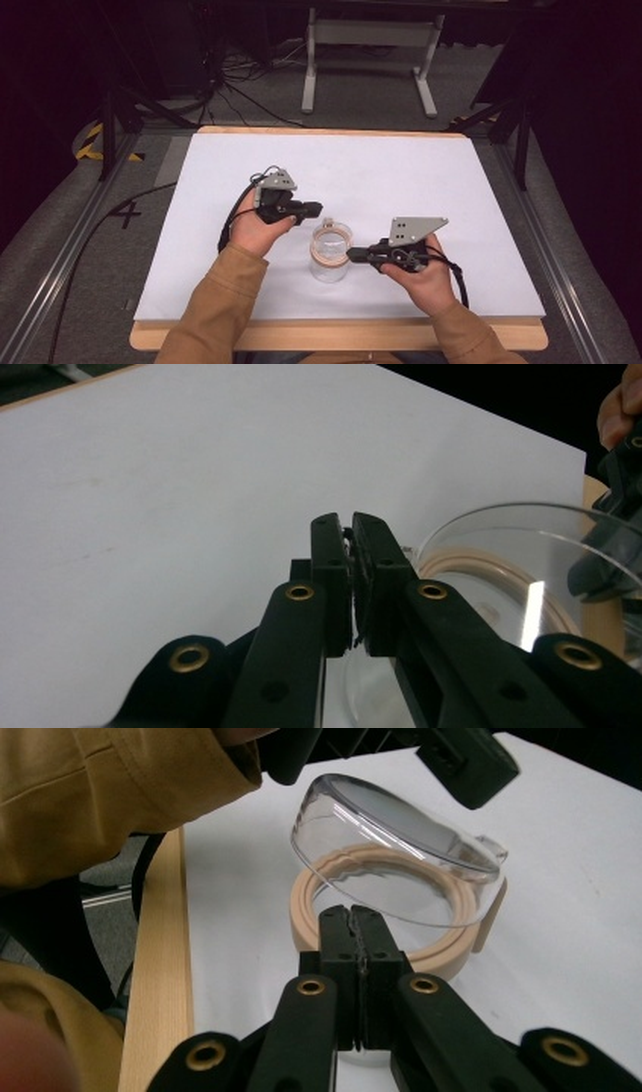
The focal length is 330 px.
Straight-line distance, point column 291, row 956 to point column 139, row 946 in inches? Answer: Close to 5.0 inches.
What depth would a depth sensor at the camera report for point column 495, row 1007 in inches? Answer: The camera is 7.8 inches from point column 495, row 1007.
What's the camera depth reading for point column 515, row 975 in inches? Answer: Looks like 8.4 inches.
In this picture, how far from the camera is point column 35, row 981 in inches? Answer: The camera is 9.4 inches from point column 35, row 981.
